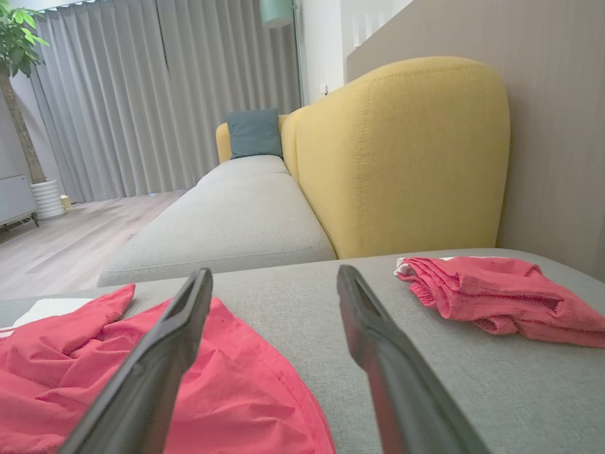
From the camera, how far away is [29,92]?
121.09 inches

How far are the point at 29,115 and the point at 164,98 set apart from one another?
1432mm

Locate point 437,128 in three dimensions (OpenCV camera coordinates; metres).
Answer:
(0.235, -0.172, 0.583)

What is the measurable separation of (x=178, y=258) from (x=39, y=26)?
411.4cm

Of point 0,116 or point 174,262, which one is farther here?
point 0,116

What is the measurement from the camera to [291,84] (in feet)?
11.809

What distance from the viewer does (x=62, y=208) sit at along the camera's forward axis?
3.053 m

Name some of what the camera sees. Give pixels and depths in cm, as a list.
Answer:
- folded garment (503, 299): 29.8 cm

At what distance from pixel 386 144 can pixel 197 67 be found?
3492mm

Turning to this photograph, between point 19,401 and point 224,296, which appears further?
point 224,296

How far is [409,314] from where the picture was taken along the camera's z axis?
0.341 m

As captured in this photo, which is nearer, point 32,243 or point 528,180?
point 528,180

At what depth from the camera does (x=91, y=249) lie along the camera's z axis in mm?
1869

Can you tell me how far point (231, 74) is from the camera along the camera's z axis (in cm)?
347.8

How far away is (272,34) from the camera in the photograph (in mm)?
3427

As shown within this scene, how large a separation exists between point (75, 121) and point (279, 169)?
2992 millimetres

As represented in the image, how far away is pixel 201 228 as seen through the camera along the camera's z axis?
0.790 meters

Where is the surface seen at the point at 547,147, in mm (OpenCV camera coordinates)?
(412, -132, 564)
